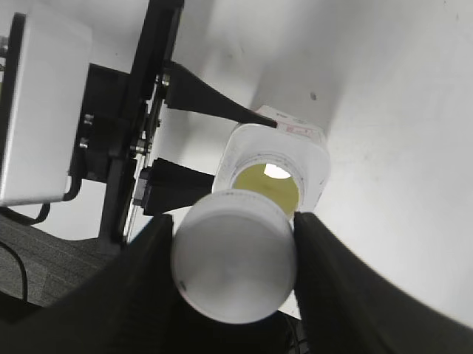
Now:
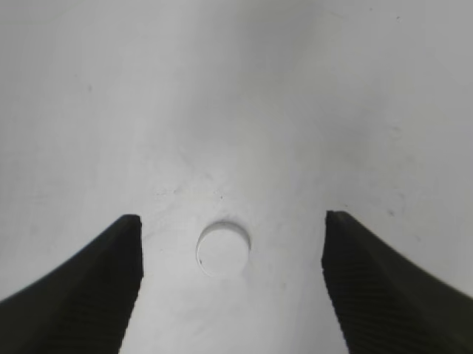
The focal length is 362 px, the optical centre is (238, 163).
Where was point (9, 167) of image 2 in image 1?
[353, 99]
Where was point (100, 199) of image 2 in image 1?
[442, 139]
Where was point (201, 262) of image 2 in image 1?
out of view
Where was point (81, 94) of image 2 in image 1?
[451, 25]
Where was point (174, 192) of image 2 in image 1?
out of view
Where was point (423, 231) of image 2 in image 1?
out of view
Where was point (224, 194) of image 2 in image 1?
out of view
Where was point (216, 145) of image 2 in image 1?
out of view
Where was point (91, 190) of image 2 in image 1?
[434, 129]
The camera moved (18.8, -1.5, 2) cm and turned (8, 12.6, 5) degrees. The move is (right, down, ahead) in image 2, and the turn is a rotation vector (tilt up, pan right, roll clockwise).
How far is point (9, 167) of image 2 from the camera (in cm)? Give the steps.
Match in image 1: (353, 99)
Lens distortion: small
Without the rotation = (353, 99) rotated by (-8, -12.6, -5) degrees = (265, 146)
Shift in x = 265 − 9 = 256 px
Pixels from centre = 265 − 238 = 27 px
Depth = (focal length × move right − pixels from centre × move ahead) / shift = (362 × 18.8 − 27 × 2) / 256 = (6805.6 − 54) / 256 = 6751.6 / 256 = 26.4 cm
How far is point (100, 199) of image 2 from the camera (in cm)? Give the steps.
Match in image 1: (442, 139)
Lens distortion: small
Without the rotation = (442, 139) rotated by (-8, -12.6, -5) degrees = (347, 177)
Shift in x = 347 − 100 = 247 px
Pixels from centre = 347 − 238 = 109 px
Depth = (focal length × move right − pixels from centre × move ahead) / shift = (362 × 18.8 − 109 × 2) / 247 = (6805.6 − 218) / 247 = 6587.6 / 247 = 26.7 cm
